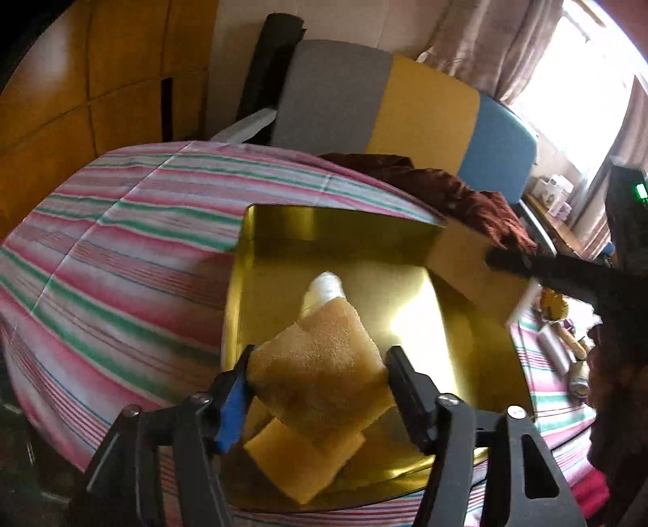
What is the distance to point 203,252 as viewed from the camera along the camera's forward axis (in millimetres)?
266

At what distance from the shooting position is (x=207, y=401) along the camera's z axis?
71mm

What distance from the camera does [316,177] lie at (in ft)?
1.390

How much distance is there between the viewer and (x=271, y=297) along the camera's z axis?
0.808 ft

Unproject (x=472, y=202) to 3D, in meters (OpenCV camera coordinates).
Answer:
(0.285, -0.154, 0.394)

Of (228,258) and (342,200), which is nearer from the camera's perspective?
(228,258)

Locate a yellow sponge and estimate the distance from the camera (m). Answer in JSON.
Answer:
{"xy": [292, 466], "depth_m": 0.113}

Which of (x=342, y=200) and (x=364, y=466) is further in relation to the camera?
(x=342, y=200)

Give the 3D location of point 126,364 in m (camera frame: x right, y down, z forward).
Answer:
(-0.178, 0.073, 0.166)

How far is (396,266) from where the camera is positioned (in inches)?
12.27

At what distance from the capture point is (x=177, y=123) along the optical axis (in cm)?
79.6

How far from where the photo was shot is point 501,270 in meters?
0.142

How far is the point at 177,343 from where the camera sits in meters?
0.194

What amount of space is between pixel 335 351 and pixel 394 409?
0.457 ft

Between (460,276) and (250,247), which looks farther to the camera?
(250,247)

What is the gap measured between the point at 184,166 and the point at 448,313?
509 mm

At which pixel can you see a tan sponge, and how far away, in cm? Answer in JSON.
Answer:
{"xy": [324, 385], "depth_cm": 9.6}

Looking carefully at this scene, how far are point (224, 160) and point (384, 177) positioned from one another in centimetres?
34.5

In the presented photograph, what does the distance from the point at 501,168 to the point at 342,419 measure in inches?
45.11

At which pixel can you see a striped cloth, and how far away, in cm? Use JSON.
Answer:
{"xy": [122, 264], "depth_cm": 22.9}

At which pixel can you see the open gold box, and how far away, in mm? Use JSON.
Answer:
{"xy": [405, 243], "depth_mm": 326}
